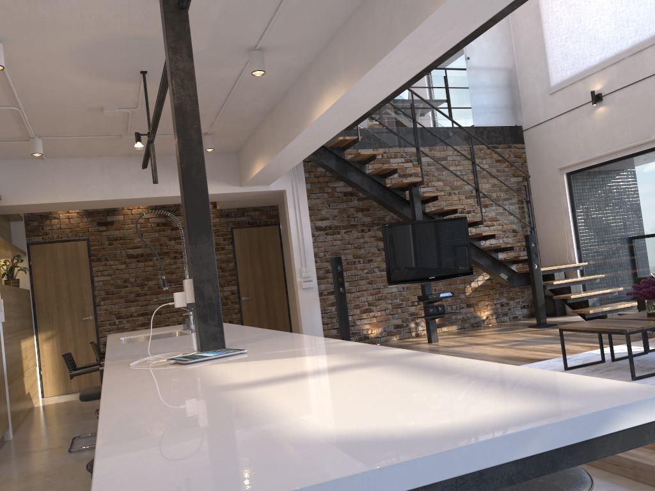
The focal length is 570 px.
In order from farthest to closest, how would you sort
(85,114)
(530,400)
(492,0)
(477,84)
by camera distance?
(477,84) > (85,114) > (492,0) > (530,400)

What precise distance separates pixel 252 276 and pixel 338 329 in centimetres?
205

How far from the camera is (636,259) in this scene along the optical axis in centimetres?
722

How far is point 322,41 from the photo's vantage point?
4.14 metres

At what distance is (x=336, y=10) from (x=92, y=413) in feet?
16.1

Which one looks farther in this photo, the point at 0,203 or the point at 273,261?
the point at 273,261

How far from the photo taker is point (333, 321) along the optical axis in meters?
7.43

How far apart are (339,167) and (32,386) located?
4724mm

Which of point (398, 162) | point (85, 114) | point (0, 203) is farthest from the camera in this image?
point (398, 162)

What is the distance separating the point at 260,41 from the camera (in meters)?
3.99

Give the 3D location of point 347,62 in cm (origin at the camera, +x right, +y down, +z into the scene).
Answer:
(13, -132, 391)

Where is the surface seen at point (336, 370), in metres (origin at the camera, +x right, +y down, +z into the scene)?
(0.02, 0.29, 1.40)

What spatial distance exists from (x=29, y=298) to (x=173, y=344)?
5.77 meters

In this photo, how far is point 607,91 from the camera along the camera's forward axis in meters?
7.30

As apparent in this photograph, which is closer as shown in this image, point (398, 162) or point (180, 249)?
point (398, 162)

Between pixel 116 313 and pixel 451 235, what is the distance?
483cm

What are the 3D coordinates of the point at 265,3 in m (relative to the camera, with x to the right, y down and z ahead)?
(-0.38, -1.54, 3.49)

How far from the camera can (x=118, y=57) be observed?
401 centimetres

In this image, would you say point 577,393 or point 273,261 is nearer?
point 577,393

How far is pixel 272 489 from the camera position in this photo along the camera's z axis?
63cm

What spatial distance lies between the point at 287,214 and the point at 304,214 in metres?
0.22

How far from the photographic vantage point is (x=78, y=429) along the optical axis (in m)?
5.42

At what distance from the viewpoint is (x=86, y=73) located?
420 centimetres
